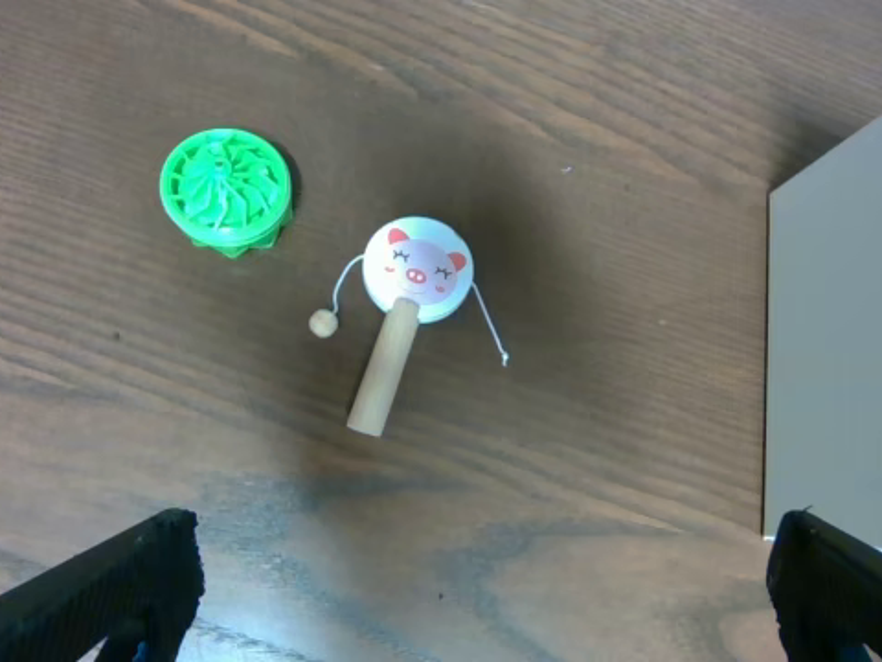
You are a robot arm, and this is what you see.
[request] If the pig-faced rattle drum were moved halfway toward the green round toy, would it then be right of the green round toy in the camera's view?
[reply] Yes.
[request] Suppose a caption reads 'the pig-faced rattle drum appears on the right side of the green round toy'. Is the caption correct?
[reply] Yes.
